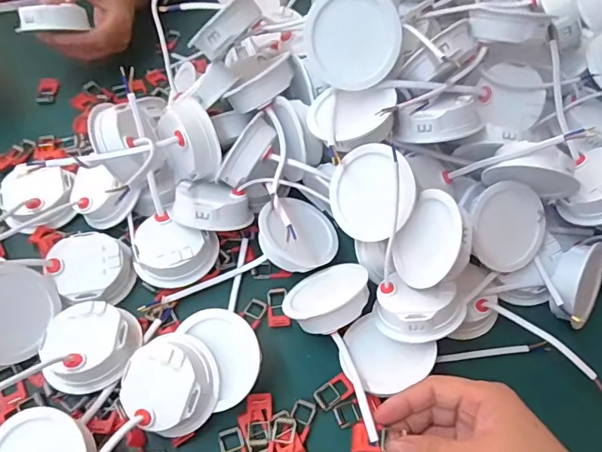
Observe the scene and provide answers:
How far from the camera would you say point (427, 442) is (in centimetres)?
27.8

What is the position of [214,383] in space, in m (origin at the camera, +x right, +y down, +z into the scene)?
(-0.062, 0.114, 0.344)

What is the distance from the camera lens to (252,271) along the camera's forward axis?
0.431 metres

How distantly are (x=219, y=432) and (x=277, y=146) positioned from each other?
0.237 m

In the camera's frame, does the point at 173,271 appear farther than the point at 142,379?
Yes

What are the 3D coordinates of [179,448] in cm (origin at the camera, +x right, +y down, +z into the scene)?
(-8.6, 16.0, 34.0)

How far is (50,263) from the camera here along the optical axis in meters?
0.409

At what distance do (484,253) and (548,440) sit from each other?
152mm

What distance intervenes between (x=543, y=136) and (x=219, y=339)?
336 millimetres

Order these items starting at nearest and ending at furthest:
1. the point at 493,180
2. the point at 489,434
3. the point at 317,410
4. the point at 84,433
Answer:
the point at 489,434 → the point at 84,433 → the point at 317,410 → the point at 493,180

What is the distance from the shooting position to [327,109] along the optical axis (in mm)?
402

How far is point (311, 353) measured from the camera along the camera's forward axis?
0.385 m

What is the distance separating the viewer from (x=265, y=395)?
0.356m

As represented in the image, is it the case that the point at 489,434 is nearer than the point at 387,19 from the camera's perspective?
Yes

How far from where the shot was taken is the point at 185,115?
0.408m

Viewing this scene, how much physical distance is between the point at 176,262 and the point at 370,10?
0.245 m

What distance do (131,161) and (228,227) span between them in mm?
94

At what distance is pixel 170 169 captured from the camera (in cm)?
45.3

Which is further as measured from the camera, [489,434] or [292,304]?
[292,304]

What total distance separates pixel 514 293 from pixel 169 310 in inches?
11.49

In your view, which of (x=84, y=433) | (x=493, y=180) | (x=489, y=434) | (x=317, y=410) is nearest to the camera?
(x=489, y=434)

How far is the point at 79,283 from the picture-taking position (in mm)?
408

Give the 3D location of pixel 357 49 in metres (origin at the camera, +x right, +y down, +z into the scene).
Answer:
(0.044, -0.133, 0.377)
